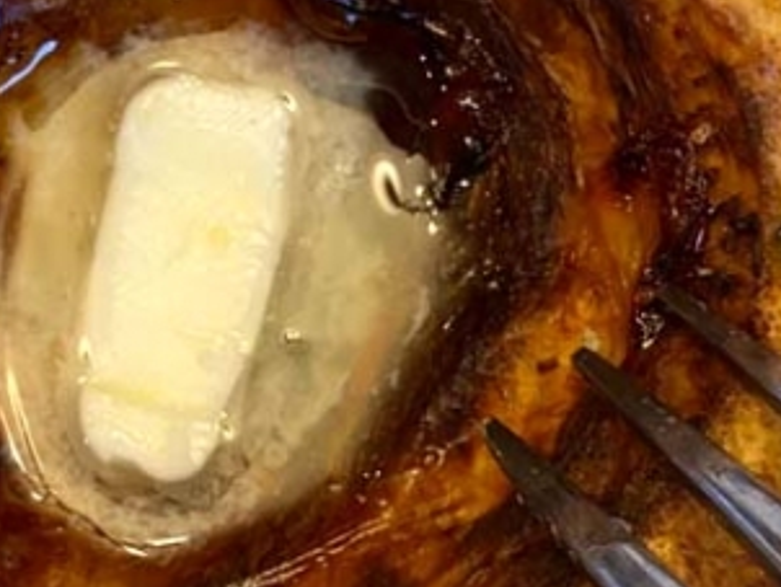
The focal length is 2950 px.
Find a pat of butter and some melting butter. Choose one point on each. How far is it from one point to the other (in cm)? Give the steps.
Pat of butter: at (182, 270), depth ≈ 21.4 cm
Melting butter: at (200, 277), depth ≈ 21.4 cm
Gap in the image plane ≈ 0.1 cm
Depth gap = 21.4 - 21.4 = 0.0 cm
Total distance = sqrt(gap in the image plane^2 + depth gap^2) = sqrt(0.1^2 + 0.0^2) = 0.1 cm
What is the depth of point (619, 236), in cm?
19.2
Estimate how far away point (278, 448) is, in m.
0.221
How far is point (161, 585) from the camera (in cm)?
21.6
